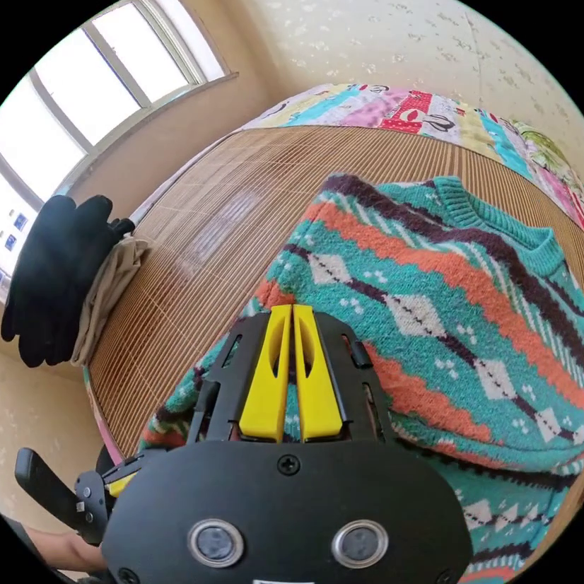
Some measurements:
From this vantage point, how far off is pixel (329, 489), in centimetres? 3.4 centimetres
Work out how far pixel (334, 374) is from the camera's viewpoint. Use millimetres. 75 millimetres
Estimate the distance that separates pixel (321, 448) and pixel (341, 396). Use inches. 1.0 inches
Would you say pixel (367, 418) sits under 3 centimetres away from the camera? no
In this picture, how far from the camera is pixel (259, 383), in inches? 2.8 inches
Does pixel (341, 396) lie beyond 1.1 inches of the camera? yes
